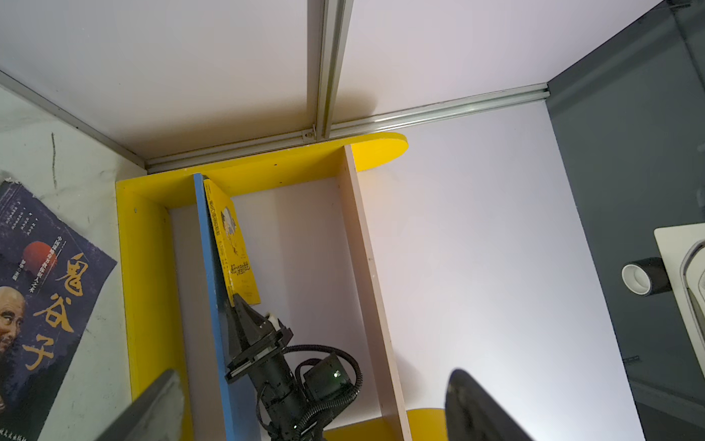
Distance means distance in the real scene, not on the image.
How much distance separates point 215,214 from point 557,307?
0.763 metres

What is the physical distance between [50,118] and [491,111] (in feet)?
2.847

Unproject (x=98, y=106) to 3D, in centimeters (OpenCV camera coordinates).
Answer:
(-39.0, -16.3, 47.5)

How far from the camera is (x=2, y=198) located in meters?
0.304

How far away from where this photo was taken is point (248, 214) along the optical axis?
0.755 m

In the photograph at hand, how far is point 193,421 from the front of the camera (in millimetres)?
705

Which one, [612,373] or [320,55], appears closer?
[320,55]

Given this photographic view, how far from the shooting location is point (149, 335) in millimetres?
566

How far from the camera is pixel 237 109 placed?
0.594 metres

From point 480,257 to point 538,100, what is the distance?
1.297 ft

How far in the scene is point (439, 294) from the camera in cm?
80.0

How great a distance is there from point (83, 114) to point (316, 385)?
52.9cm

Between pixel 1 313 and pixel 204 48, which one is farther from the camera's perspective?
pixel 204 48

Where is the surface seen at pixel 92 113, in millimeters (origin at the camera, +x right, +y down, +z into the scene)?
(-409, -157, 486)

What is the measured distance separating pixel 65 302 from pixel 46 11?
0.289 m

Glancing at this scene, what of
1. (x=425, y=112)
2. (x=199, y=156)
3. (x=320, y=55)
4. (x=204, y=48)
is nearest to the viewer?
(x=204, y=48)

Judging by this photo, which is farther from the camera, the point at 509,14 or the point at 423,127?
the point at 423,127

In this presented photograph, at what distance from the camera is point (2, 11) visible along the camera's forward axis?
0.937 feet

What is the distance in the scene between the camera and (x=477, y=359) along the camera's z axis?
798mm

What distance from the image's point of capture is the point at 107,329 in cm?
46.6

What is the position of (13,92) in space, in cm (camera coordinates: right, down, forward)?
(-39.2, -13.8, 34.7)

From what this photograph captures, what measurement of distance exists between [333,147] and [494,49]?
0.328 metres

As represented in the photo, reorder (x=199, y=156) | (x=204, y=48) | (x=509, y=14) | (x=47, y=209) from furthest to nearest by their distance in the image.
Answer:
(x=199, y=156) > (x=509, y=14) > (x=204, y=48) > (x=47, y=209)
